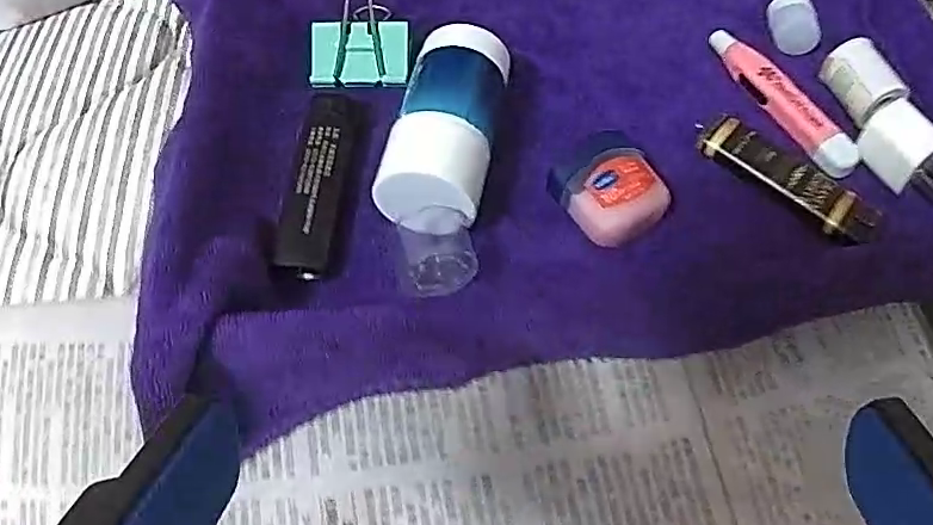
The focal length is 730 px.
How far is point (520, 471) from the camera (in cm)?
21.3
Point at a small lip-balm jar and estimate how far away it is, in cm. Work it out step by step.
Location: (611, 186)
Endpoints: (576, 150), (646, 231)
Apparent size = √((646 - 576)² + (231 - 150)²) = 107 px
Actual size ≈ 3.8 cm
Depth = focal length · actual size / apparent size = 730 · 3.8 / 107 = 25.9 cm
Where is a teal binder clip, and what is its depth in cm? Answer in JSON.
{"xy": [359, 51], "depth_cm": 29.5}
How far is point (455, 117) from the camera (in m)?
0.246
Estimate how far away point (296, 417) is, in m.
0.214
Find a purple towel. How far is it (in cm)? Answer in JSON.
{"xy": [604, 2], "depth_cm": 34.3}
